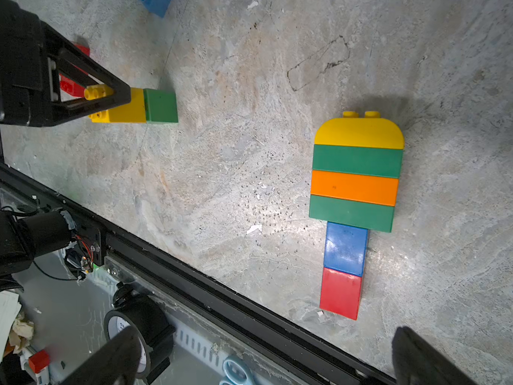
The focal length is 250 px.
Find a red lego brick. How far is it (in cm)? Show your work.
Location: (340, 284)
Endpoints: (336, 313), (343, 272)
Span in pixels = sqrt((343 - 336)^2 + (313 - 272)^2) = 42 px
True span ≈ 3.6 cm
Distance = focal length * true span / span in pixels = 250 * 3.6 / 42 = 21.4 cm
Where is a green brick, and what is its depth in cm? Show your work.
Location: (365, 215)
Endpoints: (309, 207), (392, 219)
Span in pixels = sqrt((392 - 309)^2 + (219 - 207)^2) = 84 px
True span ≈ 6.2 cm
Distance = focal length * true span / span in pixels = 250 * 6.2 / 84 = 18.5 cm
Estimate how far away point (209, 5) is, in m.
0.256
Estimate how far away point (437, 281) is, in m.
0.208
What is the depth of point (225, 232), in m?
0.302
